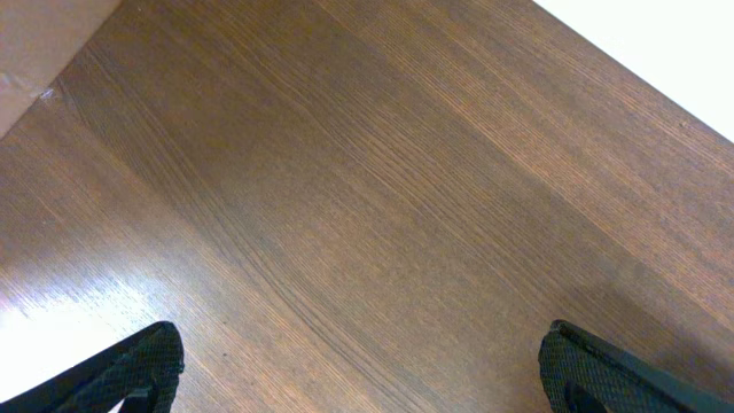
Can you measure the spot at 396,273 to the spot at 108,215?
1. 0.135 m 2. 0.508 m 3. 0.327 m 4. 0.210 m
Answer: 3
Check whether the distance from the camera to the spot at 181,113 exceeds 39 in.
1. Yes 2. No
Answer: 2
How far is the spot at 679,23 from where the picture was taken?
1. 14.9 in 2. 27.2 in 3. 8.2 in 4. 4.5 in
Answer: 1
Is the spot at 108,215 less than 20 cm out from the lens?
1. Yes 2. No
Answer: 2
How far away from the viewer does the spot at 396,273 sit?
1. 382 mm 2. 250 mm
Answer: 1
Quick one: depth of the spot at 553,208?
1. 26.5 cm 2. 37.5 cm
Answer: 2
